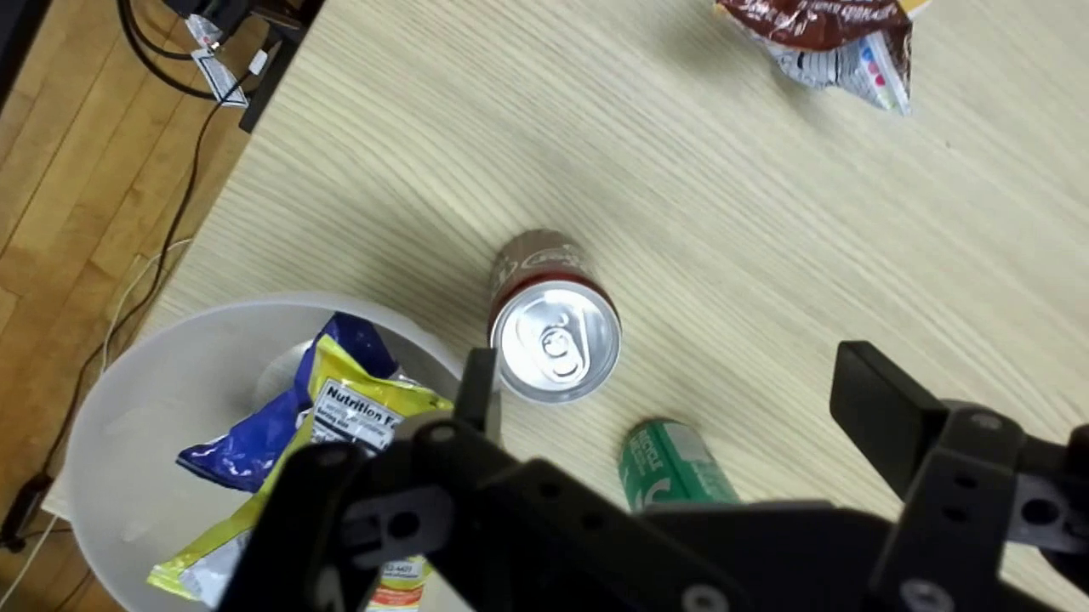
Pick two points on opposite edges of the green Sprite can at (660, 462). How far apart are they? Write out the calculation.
Physical span ≈ 5.6 cm
Edge pixels: (618, 466), (714, 459)
Span in pixels = √((714 - 618)² + (466 - 459)²) = 96 px
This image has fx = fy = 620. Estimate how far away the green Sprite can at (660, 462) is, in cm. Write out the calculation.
Depth = focal length × physical span / span in pixels = 620 × 5.6 / 96 = 36.2 cm
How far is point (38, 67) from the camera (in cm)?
101.1
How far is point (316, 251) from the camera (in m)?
0.34
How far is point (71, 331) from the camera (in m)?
1.18
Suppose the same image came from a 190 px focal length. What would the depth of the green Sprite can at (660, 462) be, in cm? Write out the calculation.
Depth = focal length × physical span / span in pixels = 190 × 5.6 / 96 = 11.1 cm
